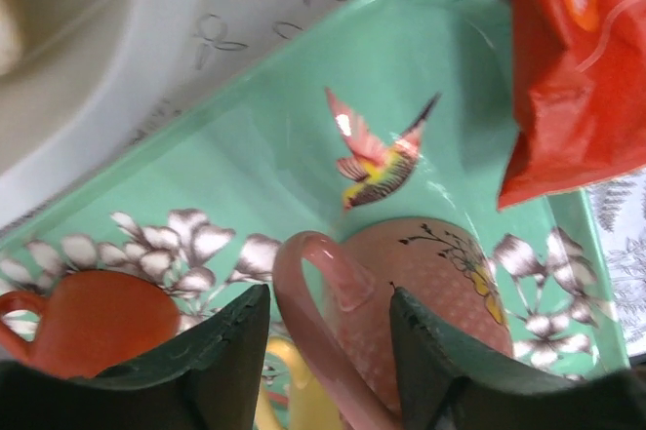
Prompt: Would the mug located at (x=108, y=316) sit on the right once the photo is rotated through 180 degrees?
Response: yes

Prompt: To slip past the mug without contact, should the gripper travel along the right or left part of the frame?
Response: right

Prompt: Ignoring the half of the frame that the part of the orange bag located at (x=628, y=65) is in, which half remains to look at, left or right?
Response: left

